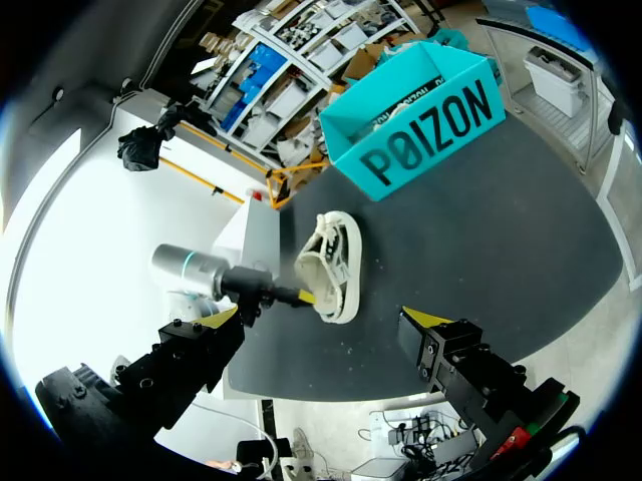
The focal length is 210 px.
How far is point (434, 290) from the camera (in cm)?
31.0
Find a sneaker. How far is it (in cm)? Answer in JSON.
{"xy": [328, 261], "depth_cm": 39.5}
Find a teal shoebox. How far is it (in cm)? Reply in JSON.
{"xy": [382, 147], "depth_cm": 36.3}
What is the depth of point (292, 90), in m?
1.749
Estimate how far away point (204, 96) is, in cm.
208.1
